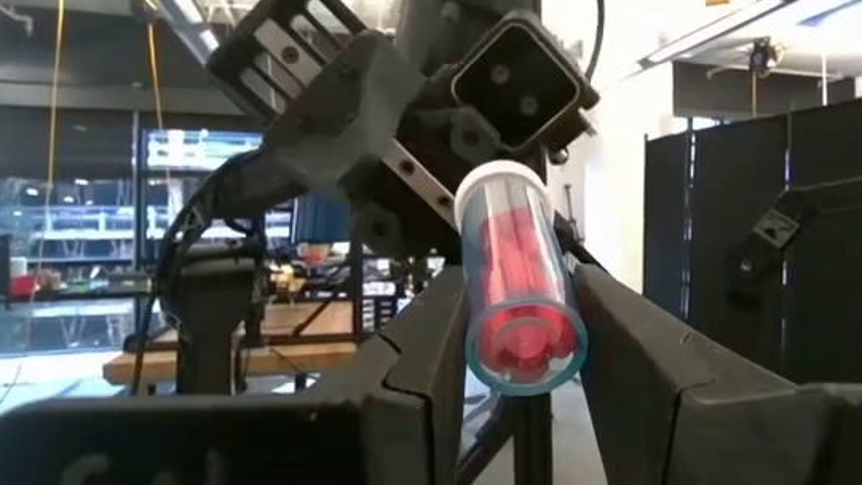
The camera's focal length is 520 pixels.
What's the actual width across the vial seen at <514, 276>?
20 millimetres
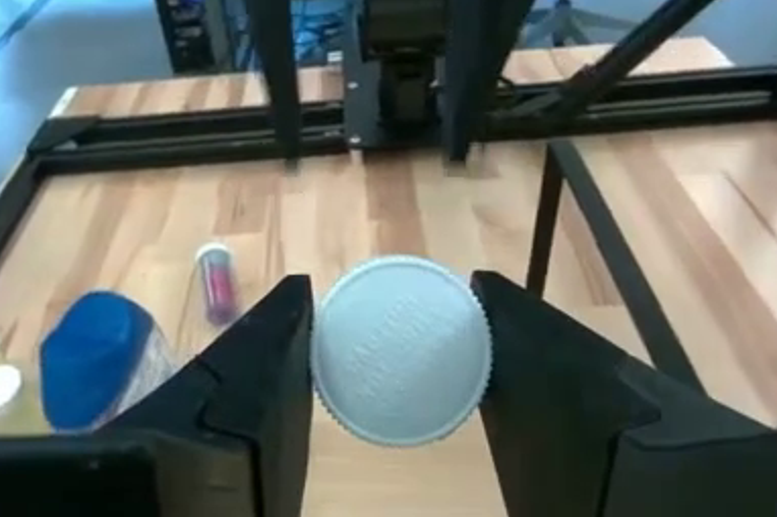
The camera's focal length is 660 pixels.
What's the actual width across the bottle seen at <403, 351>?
25 millimetres
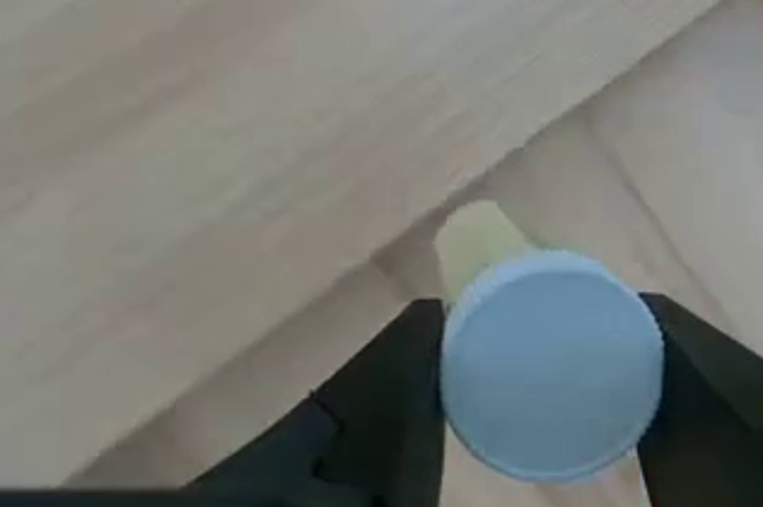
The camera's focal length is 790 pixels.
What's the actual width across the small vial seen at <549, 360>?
25 millimetres
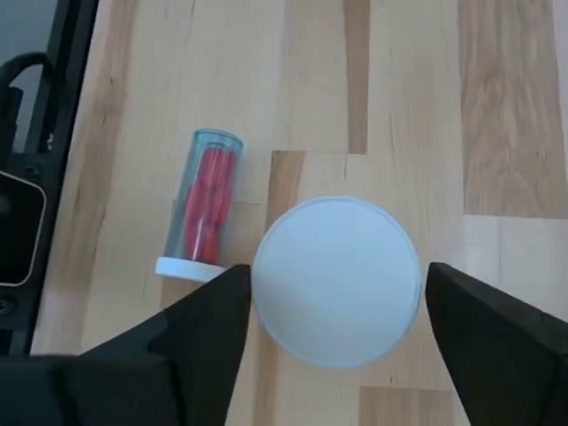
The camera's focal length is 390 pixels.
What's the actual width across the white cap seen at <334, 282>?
43 millimetres
